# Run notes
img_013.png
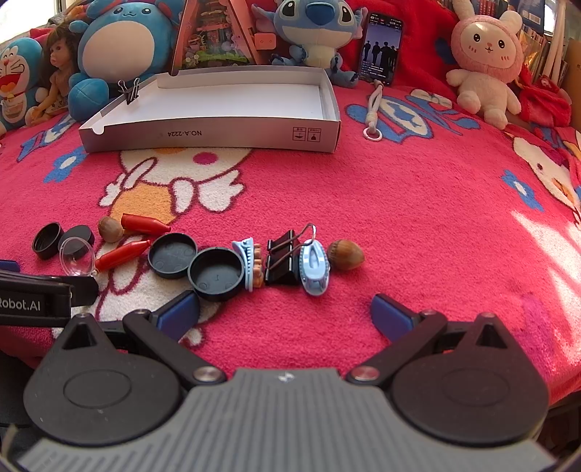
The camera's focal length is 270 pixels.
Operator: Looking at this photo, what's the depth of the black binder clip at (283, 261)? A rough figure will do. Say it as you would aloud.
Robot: one hundred fifty-nine millimetres
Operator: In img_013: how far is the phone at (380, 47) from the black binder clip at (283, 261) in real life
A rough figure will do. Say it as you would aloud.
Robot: five hundred twenty-two millimetres
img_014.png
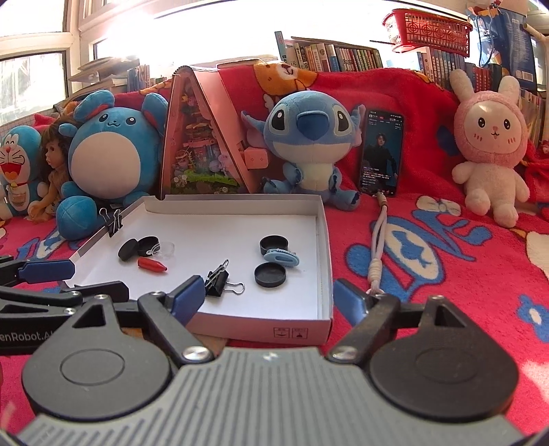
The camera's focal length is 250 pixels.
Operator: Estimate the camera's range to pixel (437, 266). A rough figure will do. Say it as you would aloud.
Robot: two hundred fifty-eight millimetres
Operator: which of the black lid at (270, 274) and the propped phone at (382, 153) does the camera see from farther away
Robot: the propped phone
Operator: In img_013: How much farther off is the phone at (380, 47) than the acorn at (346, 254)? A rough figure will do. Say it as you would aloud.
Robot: two hundred eighty millimetres
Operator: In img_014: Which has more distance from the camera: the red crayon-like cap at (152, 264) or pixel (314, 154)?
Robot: pixel (314, 154)
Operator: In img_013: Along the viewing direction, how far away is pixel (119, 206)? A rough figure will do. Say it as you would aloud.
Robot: one hundred ninety-nine millimetres
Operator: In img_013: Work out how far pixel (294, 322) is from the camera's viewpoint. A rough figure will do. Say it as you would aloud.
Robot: one hundred forty-two millimetres
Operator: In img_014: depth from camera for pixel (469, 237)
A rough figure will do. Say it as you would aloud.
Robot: three hundred one millimetres
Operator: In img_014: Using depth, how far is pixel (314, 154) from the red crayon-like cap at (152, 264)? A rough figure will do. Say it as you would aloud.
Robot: two hundred seventy-five millimetres
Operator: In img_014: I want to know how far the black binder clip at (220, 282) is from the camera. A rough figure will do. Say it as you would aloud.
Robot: two hundred forty-seven millimetres
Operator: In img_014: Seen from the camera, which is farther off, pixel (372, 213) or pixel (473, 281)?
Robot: pixel (372, 213)
